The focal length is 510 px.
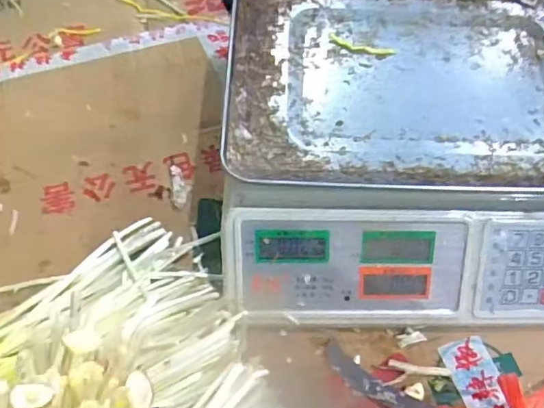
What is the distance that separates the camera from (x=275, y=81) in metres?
0.428

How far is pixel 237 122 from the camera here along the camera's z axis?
40.2 centimetres

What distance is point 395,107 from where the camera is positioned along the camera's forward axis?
1.377 feet

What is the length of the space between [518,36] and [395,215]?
209 mm

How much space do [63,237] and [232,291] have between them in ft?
0.614

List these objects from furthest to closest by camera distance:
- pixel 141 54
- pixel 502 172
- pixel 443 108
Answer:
1. pixel 141 54
2. pixel 443 108
3. pixel 502 172

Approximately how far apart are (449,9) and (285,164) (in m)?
0.225

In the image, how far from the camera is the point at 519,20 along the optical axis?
1.492 ft

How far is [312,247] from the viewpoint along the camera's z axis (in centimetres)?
40.3

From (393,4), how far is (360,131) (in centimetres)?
14.5

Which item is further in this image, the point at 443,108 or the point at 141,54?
the point at 141,54

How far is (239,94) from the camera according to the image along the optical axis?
0.413 metres

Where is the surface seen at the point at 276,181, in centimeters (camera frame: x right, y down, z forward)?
(0.4, -1.6, 37.3)

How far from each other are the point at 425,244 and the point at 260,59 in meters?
0.204

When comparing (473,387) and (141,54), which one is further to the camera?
(141,54)

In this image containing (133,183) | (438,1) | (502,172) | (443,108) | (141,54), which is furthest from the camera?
(141,54)

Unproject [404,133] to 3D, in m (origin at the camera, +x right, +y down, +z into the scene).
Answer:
(0.107, -0.057, 0.408)

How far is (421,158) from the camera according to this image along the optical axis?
39.0cm

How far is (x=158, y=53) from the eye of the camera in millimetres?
600

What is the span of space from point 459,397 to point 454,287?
91mm

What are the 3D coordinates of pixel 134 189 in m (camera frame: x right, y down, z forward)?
(-0.133, -0.013, 0.521)

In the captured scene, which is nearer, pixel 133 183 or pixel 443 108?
pixel 443 108

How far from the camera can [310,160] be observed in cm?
38.7
